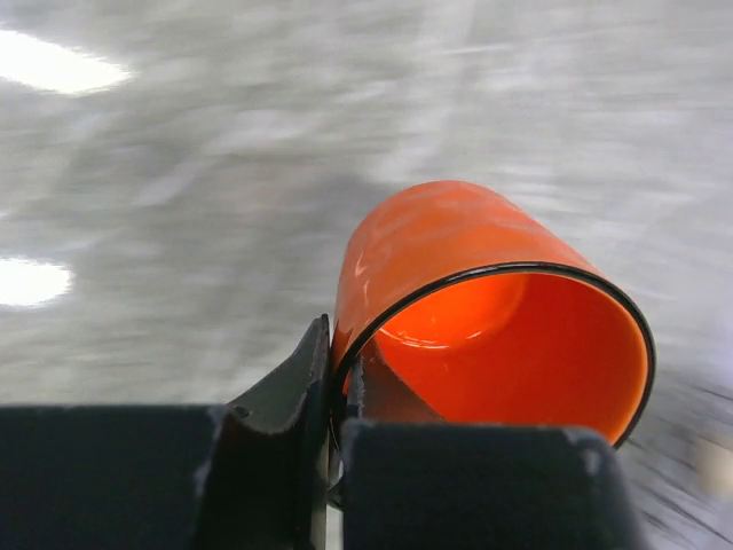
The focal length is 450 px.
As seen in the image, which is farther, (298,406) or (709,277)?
(709,277)

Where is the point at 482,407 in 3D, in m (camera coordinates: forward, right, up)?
(0.162, 0.043, -0.047)

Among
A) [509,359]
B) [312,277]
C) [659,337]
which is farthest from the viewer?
[659,337]

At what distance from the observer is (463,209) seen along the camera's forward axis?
134 mm

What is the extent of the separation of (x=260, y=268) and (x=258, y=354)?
0.06 metres

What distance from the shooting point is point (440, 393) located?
0.17 m

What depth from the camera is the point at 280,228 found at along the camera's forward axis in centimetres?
27.3

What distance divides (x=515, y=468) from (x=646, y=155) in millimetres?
476

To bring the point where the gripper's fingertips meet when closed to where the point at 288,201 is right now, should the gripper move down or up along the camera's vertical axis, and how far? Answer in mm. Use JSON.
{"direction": "up", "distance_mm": 64}

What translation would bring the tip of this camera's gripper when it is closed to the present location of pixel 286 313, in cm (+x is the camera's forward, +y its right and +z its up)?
(14.4, -4.5, -0.5)

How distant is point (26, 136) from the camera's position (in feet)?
0.67

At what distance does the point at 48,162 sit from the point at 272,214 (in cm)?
11.2

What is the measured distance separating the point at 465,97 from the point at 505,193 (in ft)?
0.27

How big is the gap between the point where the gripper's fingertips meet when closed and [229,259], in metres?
0.14

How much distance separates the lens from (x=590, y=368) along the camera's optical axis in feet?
0.47

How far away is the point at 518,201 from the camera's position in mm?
357

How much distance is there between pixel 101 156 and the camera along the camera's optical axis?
218 millimetres

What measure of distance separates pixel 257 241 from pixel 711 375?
70.5 cm

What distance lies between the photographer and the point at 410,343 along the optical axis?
0.604ft

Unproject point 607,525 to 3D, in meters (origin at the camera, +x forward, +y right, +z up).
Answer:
(0.029, 0.016, -0.016)

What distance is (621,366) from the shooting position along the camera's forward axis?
0.13 meters

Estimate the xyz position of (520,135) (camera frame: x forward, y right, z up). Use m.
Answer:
(0.337, 0.117, 0.107)

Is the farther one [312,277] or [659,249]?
[659,249]

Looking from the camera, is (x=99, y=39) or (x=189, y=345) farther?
(x=189, y=345)

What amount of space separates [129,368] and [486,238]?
0.23 metres

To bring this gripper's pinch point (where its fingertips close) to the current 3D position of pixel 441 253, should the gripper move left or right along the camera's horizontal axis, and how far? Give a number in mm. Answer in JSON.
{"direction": "right", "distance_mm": 25}

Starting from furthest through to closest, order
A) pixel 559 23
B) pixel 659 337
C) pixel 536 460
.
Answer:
pixel 659 337
pixel 559 23
pixel 536 460
